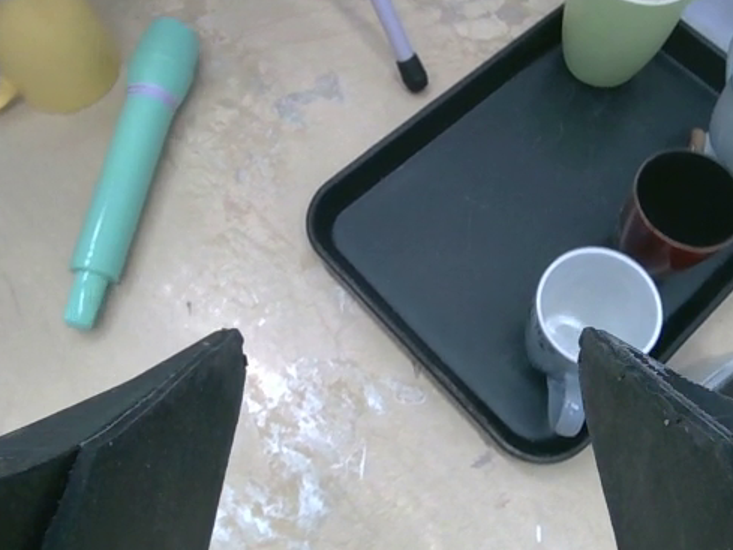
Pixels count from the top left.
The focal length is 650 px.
Ranked by vertical place in the image, with rank 1 nearest the top edge, which of the yellow mug at column 54, row 41 or the white mug at column 585, row 309 has the higher-numbered rank? The white mug
If the image were mirrored left-to-right, which side would the white mug at column 585, row 309 be on relative to the yellow mug at column 54, row 41, left or right? Left
If the robot grabbed at the view's centre and missed the white mug at column 585, row 309, on which side of the white mug at column 585, row 309 did that attempt land, left or right? Left
If this photo were rotated a quarter turn anticlockwise, which part would the dark brown mug at column 681, row 207 end up in, top or bottom? Top
For the yellow mug at column 54, row 41 to stay on its side of the gripper but get farther away, must it move left or right in the camera's view? Left
